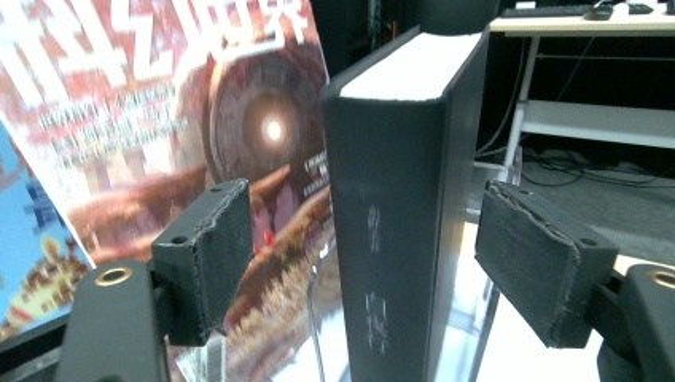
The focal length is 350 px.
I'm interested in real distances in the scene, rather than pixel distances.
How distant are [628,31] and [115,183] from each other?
1.36 m

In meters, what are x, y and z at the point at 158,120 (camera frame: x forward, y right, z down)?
(0.172, -0.089, -0.036)

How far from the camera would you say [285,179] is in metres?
0.23

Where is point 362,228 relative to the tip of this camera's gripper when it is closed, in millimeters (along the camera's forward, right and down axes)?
(5, 0, 4)

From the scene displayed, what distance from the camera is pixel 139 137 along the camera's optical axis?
16.6 centimetres

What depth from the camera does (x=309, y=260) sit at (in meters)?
0.26

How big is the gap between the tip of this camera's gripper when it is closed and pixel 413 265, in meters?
0.02

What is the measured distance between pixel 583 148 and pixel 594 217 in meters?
0.59

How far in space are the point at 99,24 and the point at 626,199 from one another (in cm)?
195.6

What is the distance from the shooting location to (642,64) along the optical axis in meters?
1.38

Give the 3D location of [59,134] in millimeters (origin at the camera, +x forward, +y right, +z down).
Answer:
(144, -116, -24)

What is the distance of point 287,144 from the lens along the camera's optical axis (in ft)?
0.77

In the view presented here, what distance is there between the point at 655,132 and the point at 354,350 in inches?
71.57

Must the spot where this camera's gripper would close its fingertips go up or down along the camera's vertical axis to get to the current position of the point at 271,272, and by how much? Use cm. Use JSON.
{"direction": "down", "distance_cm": 4.7}

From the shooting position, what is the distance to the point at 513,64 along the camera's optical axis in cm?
154.0

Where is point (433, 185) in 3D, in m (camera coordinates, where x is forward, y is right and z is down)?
(0.099, 0.028, -0.002)

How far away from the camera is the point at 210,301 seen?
0.08 m

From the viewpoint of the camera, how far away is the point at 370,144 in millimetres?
100

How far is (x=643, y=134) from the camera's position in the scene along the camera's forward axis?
1.42 m

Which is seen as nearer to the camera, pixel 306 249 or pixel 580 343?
pixel 580 343

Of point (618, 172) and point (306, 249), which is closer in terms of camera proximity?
point (306, 249)

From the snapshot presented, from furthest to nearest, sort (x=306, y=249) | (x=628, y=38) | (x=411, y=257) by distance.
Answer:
(x=628, y=38)
(x=306, y=249)
(x=411, y=257)

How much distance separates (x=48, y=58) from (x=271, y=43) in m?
0.12

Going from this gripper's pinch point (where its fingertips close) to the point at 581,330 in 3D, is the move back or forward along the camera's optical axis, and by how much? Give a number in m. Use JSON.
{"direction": "back", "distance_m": 0.041}

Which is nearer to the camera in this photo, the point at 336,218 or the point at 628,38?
the point at 336,218

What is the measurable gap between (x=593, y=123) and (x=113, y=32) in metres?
1.80

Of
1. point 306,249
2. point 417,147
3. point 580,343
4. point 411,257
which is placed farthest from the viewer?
point 306,249
